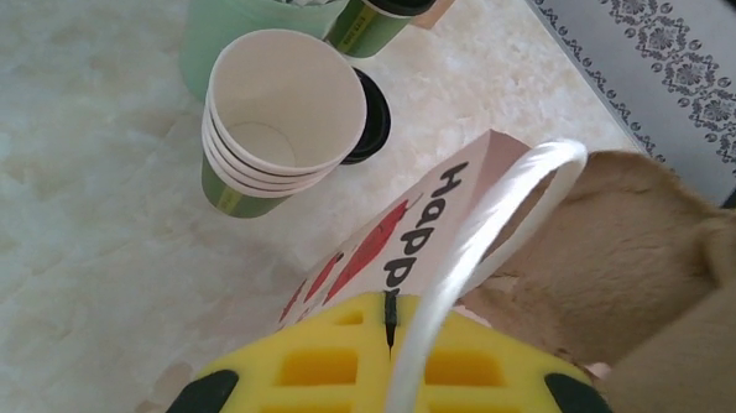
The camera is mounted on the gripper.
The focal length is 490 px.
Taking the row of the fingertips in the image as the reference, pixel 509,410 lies below it.
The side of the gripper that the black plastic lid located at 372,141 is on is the left.
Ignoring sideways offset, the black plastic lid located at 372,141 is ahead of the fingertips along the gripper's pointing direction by 320 millimetres.
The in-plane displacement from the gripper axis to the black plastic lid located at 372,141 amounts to 16 millimetres left and 117 millimetres down.
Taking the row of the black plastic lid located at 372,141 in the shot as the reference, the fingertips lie below it.
